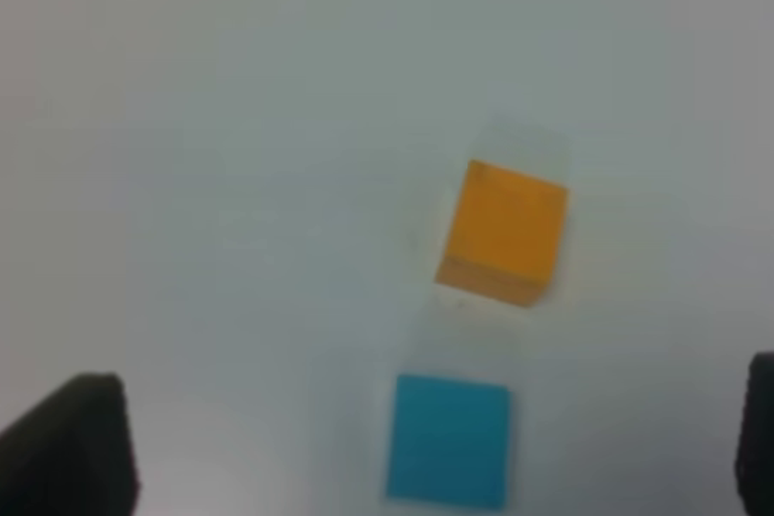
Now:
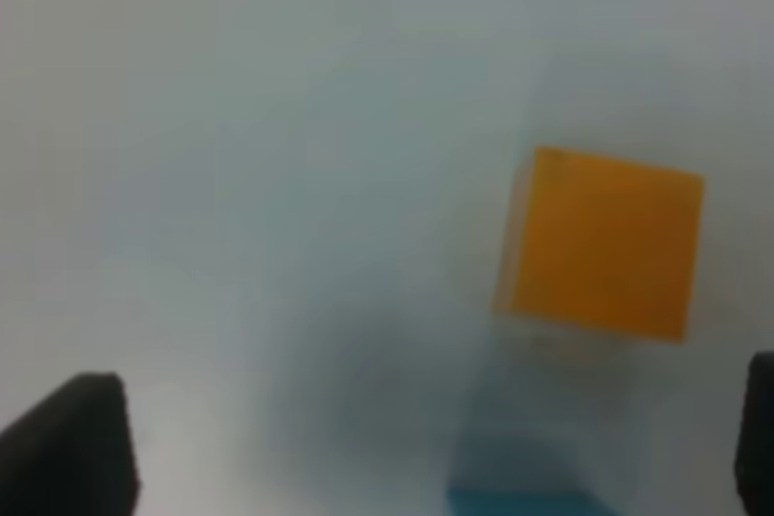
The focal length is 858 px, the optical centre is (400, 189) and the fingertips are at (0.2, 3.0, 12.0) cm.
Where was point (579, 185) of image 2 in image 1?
[493, 184]
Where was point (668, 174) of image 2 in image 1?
[547, 185]
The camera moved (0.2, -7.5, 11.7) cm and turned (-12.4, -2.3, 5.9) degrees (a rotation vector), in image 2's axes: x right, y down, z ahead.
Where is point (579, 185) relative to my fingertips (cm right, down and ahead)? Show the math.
In image 1: (493, 184)
Lens distortion: small
Corrected for the turn = (493, 184) rotated by (12.4, 2.3, -5.9) degrees = (520, -17)
Parallax in y = -17 - 185 = -202 px
Pixels from centre = -17 - 189 = -206 px
Depth = (focal length * move down - pixels from centre * move ahead) / parallax = (858 * (-7.5) - (-206) * 11.7) / (-202) = (-6435 - (-2410.2)) / (-202) = -4024.8 / (-202) = 19.9 cm
Right of the camera = (x - centre x) * depth / focal length = (579 - 400) * 19.9 / 858 = 4.2 cm
Down from the camera = (y - centre y) * depth / focal length = (185 - 189) * 19.9 / 858 = -0.1 cm
Offset = (right, down, depth) - fingertips = (4.2, -0.1, 19.9) - (0.2, 3.0, 12.0) = (4.0, -3.1, 7.9) cm
Is that point where the fingertips would close? no
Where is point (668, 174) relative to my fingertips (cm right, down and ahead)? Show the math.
In image 1: (547, 185)
Lens distortion: small
Corrected for the turn = (547, 185) rotated by (12.4, 2.3, -5.9) degrees = (576, -22)
Parallax in y = -22 - 174 = -196 px
Pixels from centre = -22 - 189 = -211 px
Depth = (focal length * move down - pixels from centre * move ahead) / parallax = (858 * (-7.5) - (-211) * 11.7) / (-196) = (-6435 - (-2468.7)) / (-196) = -3966.3 / (-196) = 20.2 cm
Right of the camera = (x - centre x) * depth / focal length = (668 - 400) * 20.2 / 858 = 6.3 cm
Down from the camera = (y - centre y) * depth / focal length = (174 - 189) * 20.2 / 858 = -0.4 cm
Offset = (right, down, depth) - fingertips = (6.3, -0.4, 20.2) - (0.2, 3.0, 12.0) = (6.1, -3.4, 8.2) cm
Is that point where the fingertips would close? no
